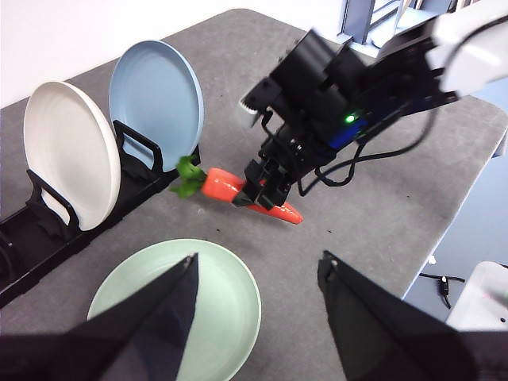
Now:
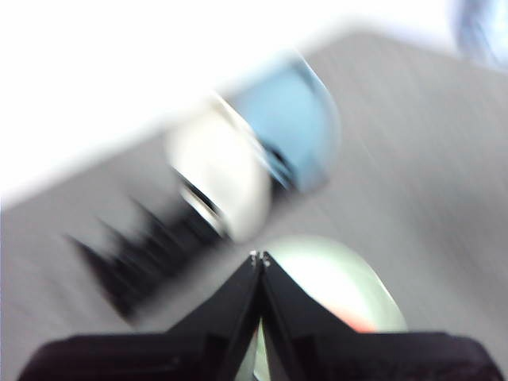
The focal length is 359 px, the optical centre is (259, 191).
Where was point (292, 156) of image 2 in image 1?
[155, 131]
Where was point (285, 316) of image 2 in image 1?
on the gripper
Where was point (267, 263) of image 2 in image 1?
on the gripper
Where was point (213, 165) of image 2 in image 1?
[56, 143]
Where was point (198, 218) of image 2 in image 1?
[42, 206]
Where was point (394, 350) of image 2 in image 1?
on the gripper
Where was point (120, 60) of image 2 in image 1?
out of view
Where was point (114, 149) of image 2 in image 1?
out of view
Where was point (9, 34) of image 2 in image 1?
out of view
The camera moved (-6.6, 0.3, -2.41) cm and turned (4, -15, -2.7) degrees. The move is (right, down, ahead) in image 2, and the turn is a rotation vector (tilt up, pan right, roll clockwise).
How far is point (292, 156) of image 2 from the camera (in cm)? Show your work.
Same point in image 1: (155, 131)
Lens distortion: small
With the camera's turn undone = (155, 131) rotated by (-4, 15, 2.7) degrees = (254, 156)
Shift in x = 254 - 292 = -38 px
Pixels from centre = 254 - 259 = -5 px
Depth = (focal length * move right - pixels from centre * move ahead) / shift = (359 * (-6.6) - (-5) * (-2.41)) / (-38) = (-2369.4 - 12.05) / (-38) = -2381.45 / (-38) = 62.7 cm
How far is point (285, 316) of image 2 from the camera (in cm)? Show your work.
Same point in image 1: it moves with the camera, so can't triangulate
Estimated depth ~ 8.5 cm
